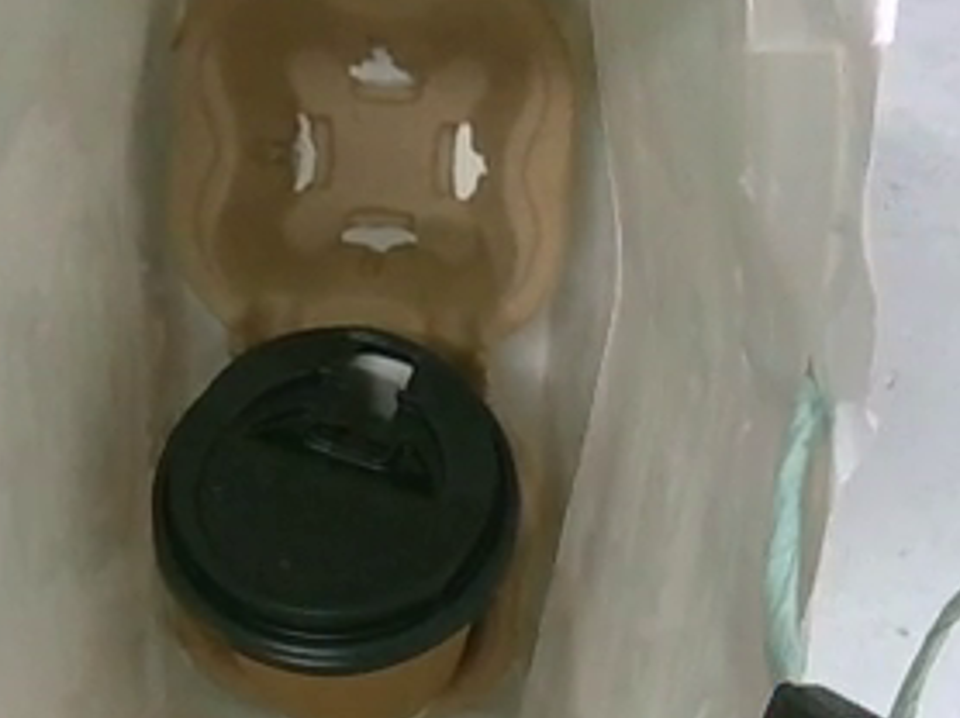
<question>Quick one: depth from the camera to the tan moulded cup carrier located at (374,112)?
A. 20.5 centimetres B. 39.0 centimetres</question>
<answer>B.</answer>
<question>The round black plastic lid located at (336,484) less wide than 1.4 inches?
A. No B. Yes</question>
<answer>A.</answer>
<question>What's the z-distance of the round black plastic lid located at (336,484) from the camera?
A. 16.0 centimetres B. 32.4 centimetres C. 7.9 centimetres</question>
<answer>B.</answer>
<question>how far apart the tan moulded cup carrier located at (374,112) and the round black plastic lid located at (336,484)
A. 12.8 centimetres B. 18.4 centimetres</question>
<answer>A.</answer>
